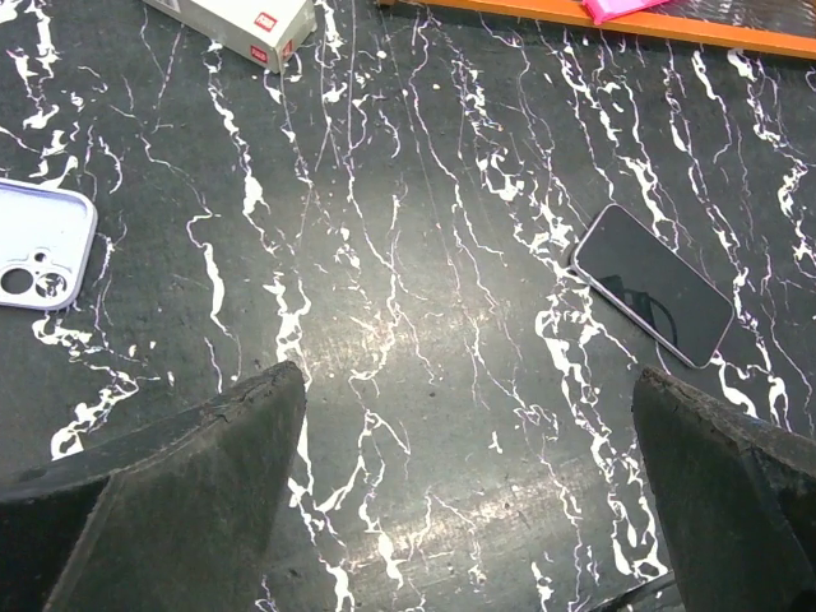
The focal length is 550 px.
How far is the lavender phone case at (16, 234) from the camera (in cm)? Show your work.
Actual span: about 7.7 cm
Edge pixels: (8, 305), (23, 182)
Span in the image = sqrt((23 - 8)^2 + (305 - 182)^2) = 124 px
Distance = focal length * actual span / span in the image = 550 * 7.7 / 124 = 34.2 cm
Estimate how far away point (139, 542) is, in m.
0.08
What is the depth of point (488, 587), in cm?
37.2
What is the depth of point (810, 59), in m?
0.58
